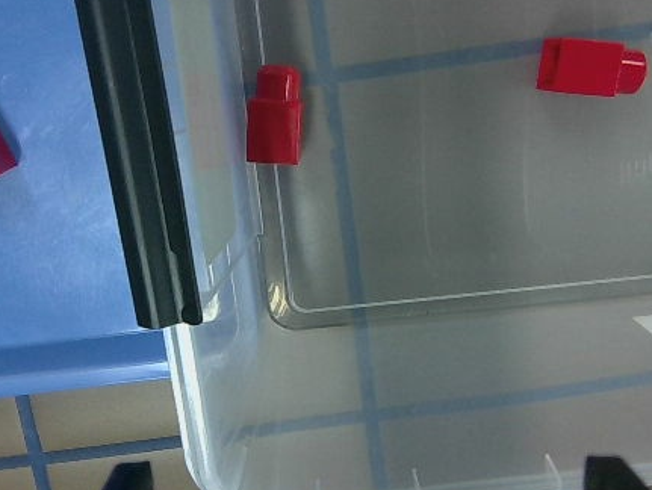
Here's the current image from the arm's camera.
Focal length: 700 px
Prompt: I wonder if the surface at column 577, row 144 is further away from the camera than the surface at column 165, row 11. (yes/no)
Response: yes

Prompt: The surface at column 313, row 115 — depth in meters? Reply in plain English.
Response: Looks like 0.435 m.

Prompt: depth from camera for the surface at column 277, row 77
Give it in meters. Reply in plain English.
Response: 0.400 m, roughly.

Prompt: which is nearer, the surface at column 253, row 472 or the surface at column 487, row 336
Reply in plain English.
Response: It looks like the surface at column 253, row 472 is nearer.

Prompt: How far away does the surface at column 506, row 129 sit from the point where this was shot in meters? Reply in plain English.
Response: About 0.441 m.

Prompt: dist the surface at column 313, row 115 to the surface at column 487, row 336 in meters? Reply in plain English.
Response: Around 0.179 m, point to point.

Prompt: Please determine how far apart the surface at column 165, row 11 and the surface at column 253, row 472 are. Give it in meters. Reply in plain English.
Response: 0.208 m or so.

